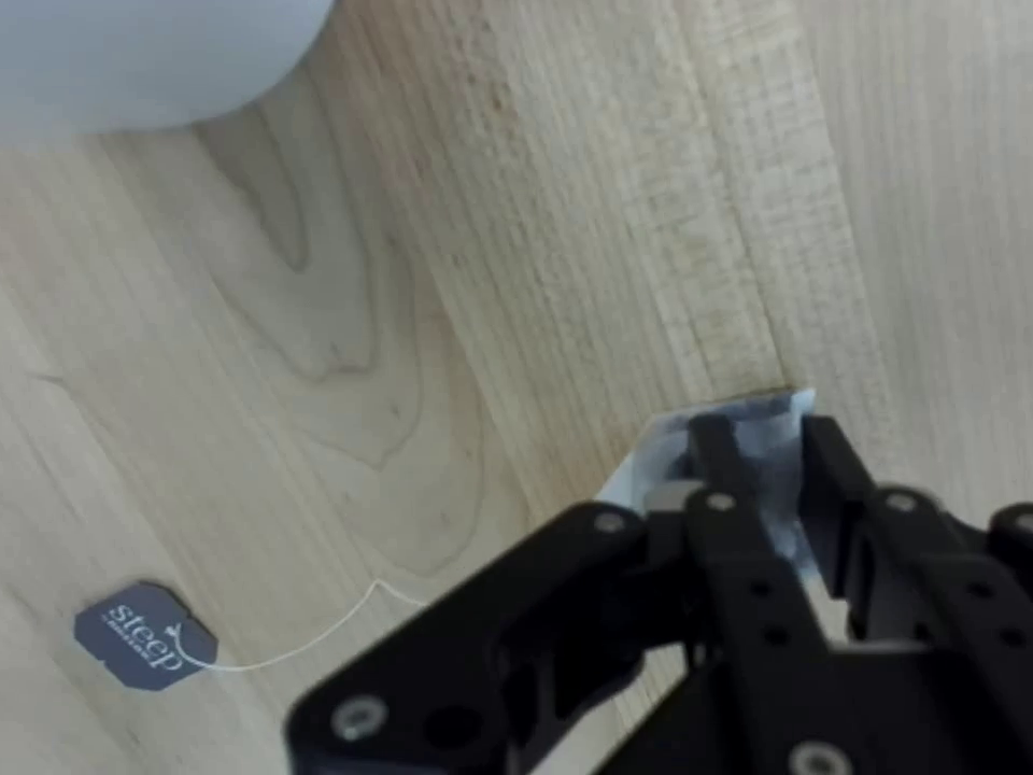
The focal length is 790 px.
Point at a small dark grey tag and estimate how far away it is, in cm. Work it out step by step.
Location: (125, 622)
Endpoints: (107, 598), (182, 677)
Apparent size = sqrt((182 - 107)^2 + (677 - 598)^2) = 109 px
Real size ≈ 2.6 cm
Depth = focal length * real size / apparent size = 790 * 2.6 / 109 = 18.8 cm
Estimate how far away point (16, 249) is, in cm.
16.0
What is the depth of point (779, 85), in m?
0.149
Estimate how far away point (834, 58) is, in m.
0.148
